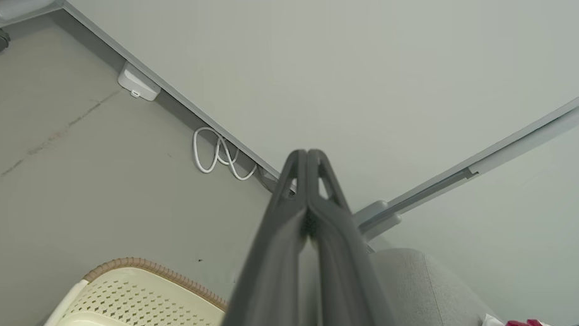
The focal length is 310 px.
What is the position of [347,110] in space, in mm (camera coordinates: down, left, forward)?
(-129, -144, 748)

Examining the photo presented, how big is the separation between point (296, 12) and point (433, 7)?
0.925ft

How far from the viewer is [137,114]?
743 millimetres

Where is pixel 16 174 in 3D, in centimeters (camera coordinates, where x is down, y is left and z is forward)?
(1.7, 42.9, 50.8)

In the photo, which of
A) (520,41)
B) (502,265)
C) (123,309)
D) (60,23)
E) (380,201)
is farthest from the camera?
(502,265)

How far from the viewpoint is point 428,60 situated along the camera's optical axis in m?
0.645

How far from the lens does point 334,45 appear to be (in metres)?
0.650

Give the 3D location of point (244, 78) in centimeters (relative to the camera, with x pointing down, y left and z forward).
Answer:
(-19.9, 10.5, 72.3)

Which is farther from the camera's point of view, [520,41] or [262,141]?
[262,141]

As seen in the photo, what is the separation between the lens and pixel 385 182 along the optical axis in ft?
2.890

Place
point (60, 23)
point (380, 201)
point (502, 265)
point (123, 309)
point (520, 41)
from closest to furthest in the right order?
point (123, 309)
point (520, 41)
point (60, 23)
point (380, 201)
point (502, 265)

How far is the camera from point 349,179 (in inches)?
34.89

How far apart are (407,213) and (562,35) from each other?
609 millimetres

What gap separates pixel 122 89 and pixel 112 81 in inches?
1.05

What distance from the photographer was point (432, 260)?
0.672 meters

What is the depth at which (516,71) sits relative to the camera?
636 mm

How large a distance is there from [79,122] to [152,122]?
15.9 centimetres

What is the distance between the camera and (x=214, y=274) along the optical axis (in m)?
0.675

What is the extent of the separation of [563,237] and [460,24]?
2.811ft

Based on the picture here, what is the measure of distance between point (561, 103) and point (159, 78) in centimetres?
97.4

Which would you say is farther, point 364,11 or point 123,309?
point 364,11

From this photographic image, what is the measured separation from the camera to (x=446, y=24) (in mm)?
593

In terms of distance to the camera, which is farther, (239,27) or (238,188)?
(238,188)
